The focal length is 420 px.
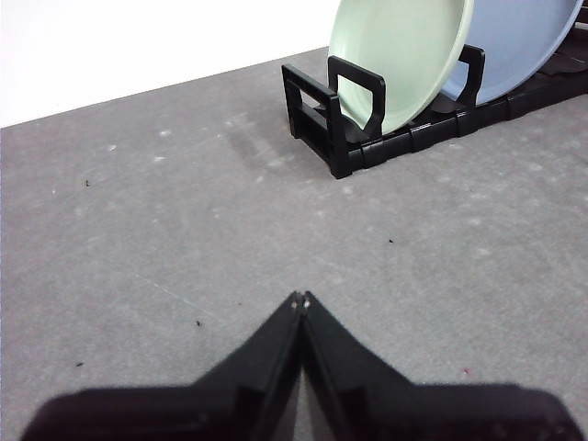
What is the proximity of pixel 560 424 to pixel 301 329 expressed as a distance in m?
0.066

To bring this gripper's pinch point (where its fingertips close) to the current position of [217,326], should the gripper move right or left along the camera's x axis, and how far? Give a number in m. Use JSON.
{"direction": "left", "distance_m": 0.053}

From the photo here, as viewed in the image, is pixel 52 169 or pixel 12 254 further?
pixel 52 169

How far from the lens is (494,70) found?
414 millimetres

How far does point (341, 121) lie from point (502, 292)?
189mm

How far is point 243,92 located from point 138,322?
0.423 metres

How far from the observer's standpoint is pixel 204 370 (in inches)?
9.37

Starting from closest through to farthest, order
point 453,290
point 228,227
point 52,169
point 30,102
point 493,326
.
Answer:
point 493,326
point 453,290
point 228,227
point 52,169
point 30,102

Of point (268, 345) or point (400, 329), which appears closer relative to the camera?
point (268, 345)

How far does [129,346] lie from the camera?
25.8cm

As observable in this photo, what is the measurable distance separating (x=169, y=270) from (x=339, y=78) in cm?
27.2

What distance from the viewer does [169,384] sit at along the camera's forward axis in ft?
0.766

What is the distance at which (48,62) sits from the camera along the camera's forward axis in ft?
1.964

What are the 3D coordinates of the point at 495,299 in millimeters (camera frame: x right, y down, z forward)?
(116, 47, 250)

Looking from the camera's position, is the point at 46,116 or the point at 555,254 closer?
the point at 555,254

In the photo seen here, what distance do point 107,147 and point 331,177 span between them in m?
0.291

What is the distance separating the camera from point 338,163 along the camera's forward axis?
380 millimetres

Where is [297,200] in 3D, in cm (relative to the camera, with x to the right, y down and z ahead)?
(-0.3, -1.8, 36.4)

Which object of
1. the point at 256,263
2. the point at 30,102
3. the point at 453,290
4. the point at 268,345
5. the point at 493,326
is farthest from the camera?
the point at 30,102

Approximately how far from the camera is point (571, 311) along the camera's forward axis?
0.237 meters

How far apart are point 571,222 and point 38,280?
1.292ft

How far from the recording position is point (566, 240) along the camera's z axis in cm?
28.3

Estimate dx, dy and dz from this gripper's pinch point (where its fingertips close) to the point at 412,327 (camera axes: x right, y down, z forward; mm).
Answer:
(63, 32, 119)

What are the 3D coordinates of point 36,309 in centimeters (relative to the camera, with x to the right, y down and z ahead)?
(-18.6, 6.2, 29.4)

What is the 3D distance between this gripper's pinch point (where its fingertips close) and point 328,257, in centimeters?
17.7

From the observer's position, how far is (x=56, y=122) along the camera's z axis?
59.4 cm

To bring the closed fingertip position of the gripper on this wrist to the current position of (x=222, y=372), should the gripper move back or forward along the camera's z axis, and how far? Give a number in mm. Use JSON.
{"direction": "back", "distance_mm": 40}
